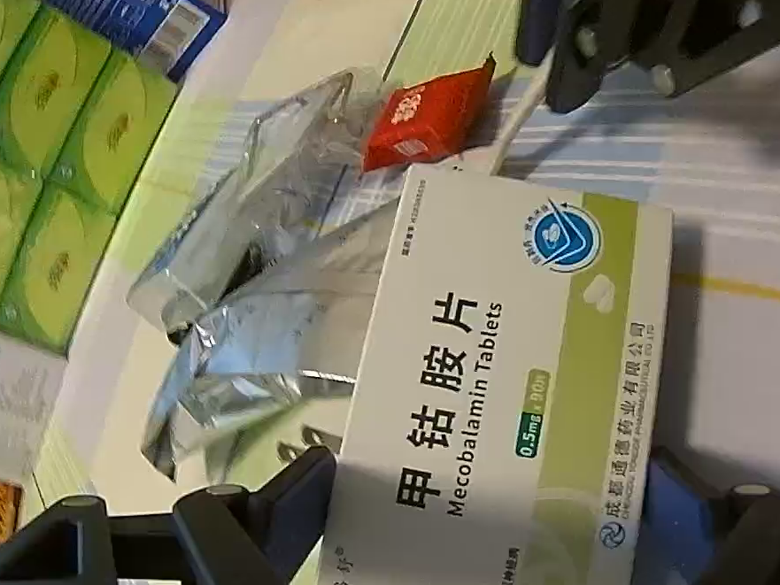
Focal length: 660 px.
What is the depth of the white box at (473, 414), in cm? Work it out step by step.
Real span ≈ 6.5 cm
Opposite edges: (353, 396), (650, 441)
Span in pixels = √((650 - 353)² + (441 - 396)²) = 300 px
Depth = focal length · real span / span in pixels = 660 · 6.5 / 300 = 14.3 cm
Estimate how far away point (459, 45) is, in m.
0.28
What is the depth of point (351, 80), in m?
0.29
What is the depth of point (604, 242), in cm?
15.0
